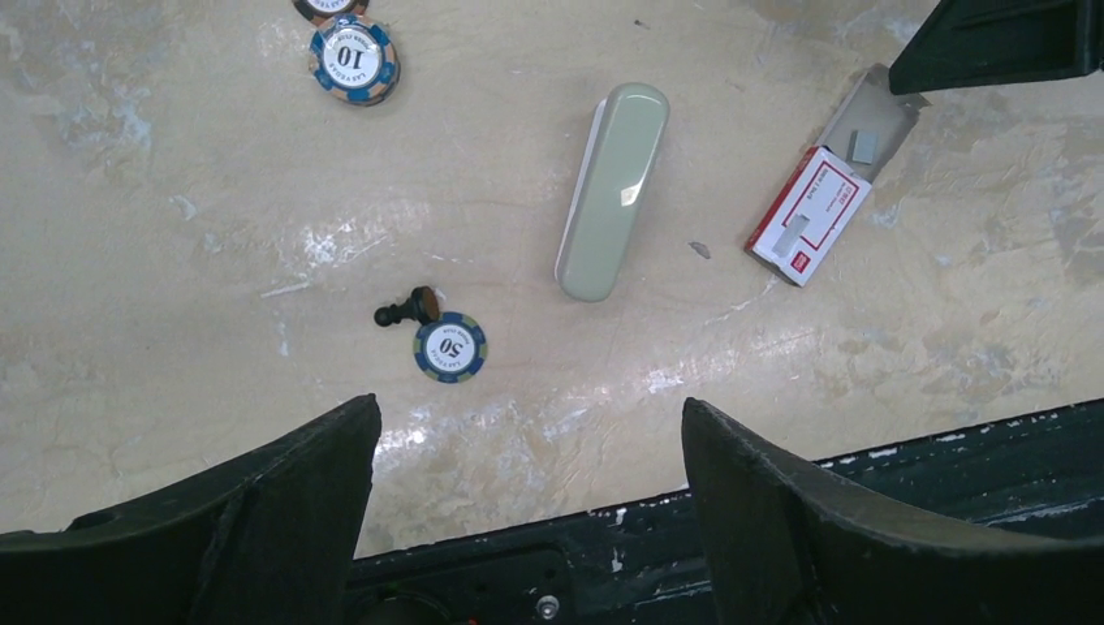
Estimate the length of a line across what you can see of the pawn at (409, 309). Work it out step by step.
Real span ≈ 3.5 cm
Opposite edges: (375, 321), (438, 300)
Apparent span = √((438 - 375)² + (321 - 300)²) = 66 px
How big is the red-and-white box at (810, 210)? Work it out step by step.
Real span ≈ 6.9 cm
Opposite edges: (773, 265), (844, 162)
Apparent span = √((844 - 773)² + (265 - 162)²) = 125 px
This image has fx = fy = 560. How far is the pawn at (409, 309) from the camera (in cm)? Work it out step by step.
Distance = focal length · real span / apparent span = 560 · 3.5 / 66 = 29.7 cm
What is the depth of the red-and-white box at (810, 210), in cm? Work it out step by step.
Distance = focal length · real span / apparent span = 560 · 6.9 / 125 = 30.9 cm
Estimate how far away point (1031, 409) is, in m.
0.35
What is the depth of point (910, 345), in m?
0.34
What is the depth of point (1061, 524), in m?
0.35
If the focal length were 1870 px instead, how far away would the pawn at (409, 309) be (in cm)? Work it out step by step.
Distance = focal length · real span / apparent span = 1870 · 3.5 / 66 = 99.2 cm
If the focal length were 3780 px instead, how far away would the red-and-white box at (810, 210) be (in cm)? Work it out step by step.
Distance = focal length · real span / apparent span = 3780 · 6.9 / 125 = 208.7 cm
